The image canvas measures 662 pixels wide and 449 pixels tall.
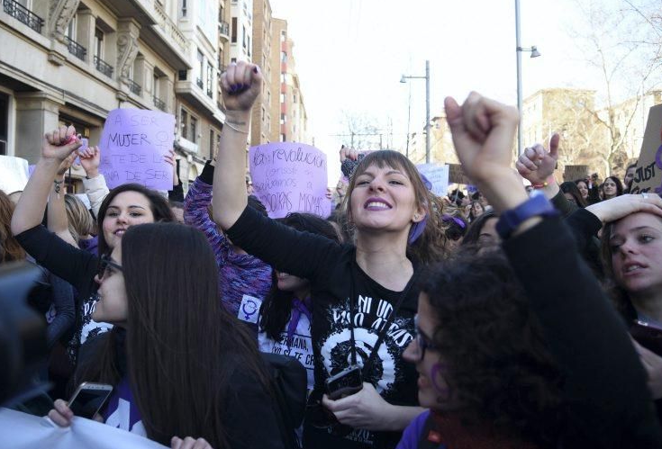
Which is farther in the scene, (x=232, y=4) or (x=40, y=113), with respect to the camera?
(x=232, y=4)

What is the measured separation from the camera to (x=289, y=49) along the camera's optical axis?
70968 mm

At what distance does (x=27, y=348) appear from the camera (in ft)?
2.16

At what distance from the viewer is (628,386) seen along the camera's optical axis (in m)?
0.96

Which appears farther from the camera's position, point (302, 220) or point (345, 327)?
point (302, 220)

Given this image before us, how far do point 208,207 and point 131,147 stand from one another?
1737 mm

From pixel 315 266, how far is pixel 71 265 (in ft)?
4.62

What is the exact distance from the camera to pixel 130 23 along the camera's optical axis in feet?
59.4

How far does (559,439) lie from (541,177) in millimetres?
1468

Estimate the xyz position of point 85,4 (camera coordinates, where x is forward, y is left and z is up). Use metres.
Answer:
(15.70, 7.18, 6.44)

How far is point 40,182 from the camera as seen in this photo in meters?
2.77

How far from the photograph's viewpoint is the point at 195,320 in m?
1.71

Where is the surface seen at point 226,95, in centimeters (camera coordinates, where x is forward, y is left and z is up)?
(196, 38, 47)

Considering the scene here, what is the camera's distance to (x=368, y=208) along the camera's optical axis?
2.25 metres

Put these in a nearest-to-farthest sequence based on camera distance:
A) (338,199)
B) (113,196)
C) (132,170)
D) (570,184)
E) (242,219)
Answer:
1. (242,219)
2. (113,196)
3. (132,170)
4. (570,184)
5. (338,199)

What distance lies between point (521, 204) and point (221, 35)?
116ft

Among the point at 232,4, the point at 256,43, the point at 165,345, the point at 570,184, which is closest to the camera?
the point at 165,345

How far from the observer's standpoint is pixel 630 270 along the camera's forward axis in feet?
6.53

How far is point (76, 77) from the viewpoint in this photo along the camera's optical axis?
1476 cm

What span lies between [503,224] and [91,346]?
1.81 meters

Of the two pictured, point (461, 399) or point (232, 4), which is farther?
point (232, 4)

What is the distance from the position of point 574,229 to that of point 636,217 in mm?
225

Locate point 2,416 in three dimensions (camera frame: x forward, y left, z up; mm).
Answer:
(1499, 918, -536)
